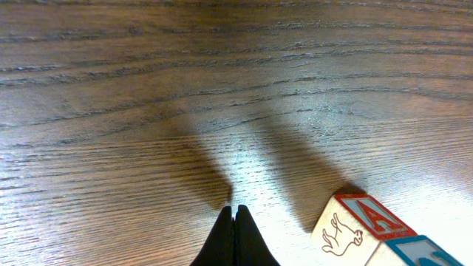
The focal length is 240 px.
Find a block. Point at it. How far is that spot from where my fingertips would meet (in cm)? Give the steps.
Where the fingertips would meet: pixel (234, 218), depth ≈ 9.5 cm
Block: pixel (357, 224), depth ≈ 10.5 cm
Forward = object depth − fingertip depth = 10.5 − 9.5 = 1.0 cm
Right of the fingertips ≈ 5.4 cm
Down from the fingertips ≈ 0.6 cm
Total distance = √(forward² + right² + down²) = √(1.0² + 5.4² + 0.6²) = 5.5 cm
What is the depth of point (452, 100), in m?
0.118
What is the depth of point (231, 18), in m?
0.065
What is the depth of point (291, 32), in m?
0.073
